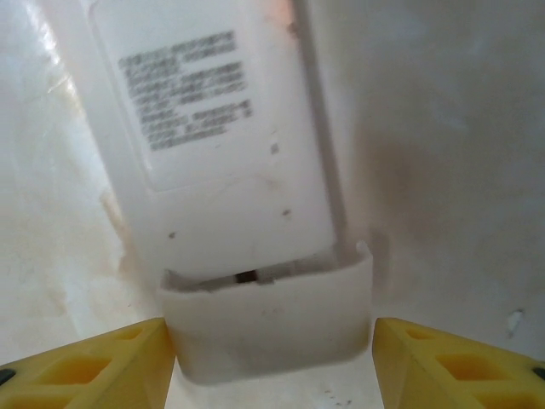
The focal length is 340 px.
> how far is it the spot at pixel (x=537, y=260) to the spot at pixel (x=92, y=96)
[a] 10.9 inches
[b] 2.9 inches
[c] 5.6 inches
[c]
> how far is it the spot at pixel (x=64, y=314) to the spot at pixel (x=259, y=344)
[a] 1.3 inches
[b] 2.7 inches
[b]
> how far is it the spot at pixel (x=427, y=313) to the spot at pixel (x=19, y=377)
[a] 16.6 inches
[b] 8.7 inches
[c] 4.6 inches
[c]
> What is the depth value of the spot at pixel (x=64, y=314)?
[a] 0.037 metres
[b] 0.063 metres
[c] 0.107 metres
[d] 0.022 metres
[c]
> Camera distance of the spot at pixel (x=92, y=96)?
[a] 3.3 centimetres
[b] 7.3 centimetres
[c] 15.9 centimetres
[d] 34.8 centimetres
[b]
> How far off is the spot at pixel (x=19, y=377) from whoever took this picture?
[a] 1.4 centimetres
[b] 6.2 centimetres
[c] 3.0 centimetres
[b]
